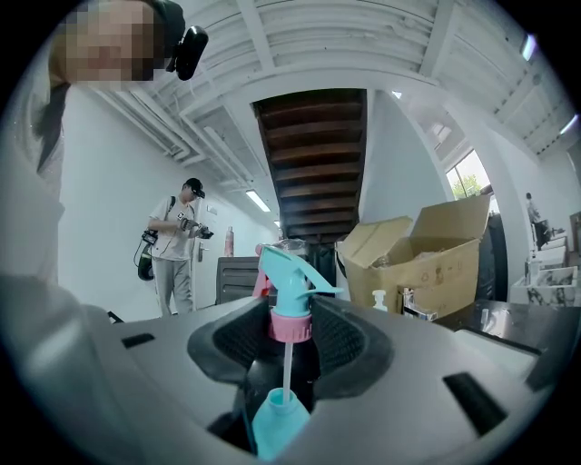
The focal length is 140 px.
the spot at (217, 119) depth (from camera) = 1.33 m
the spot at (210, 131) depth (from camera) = 1.27 m
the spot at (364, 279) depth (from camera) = 0.46 m
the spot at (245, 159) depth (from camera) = 2.11 m
